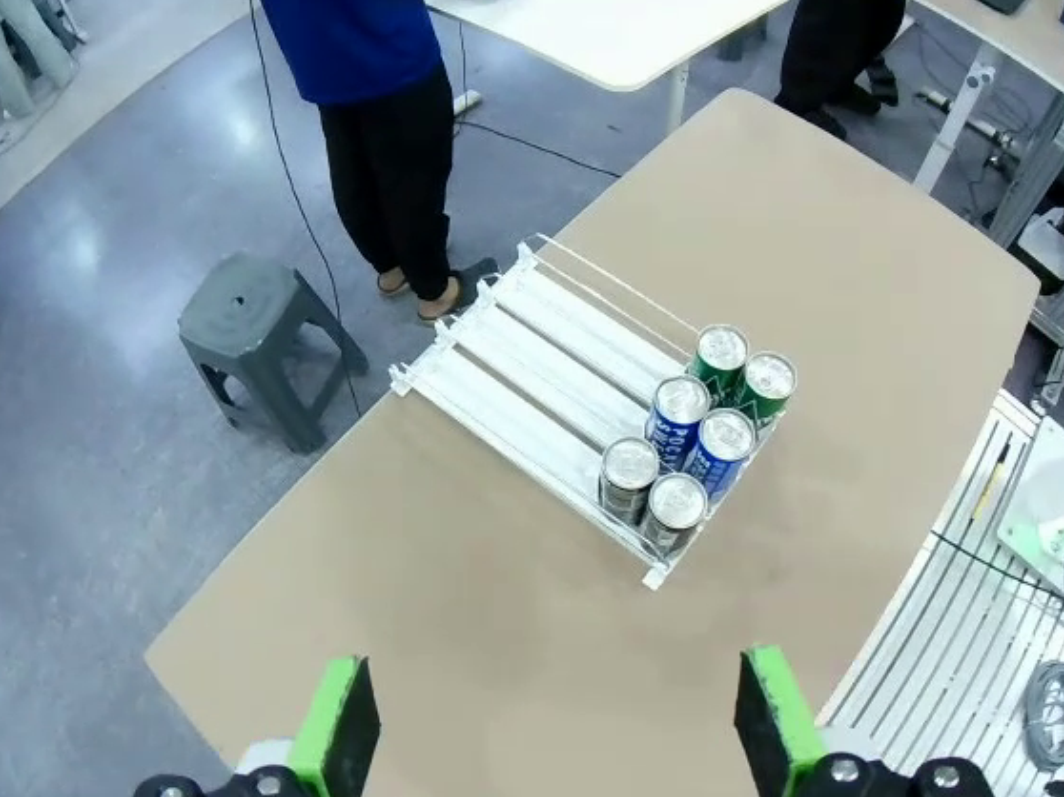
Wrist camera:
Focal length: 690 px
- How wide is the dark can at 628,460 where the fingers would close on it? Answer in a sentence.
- Side to side, the width of the dark can at 628,460 is about 1.8 inches.
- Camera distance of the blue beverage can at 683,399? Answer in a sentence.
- The distance between the camera and the blue beverage can at 683,399 comes out to 24.3 inches.
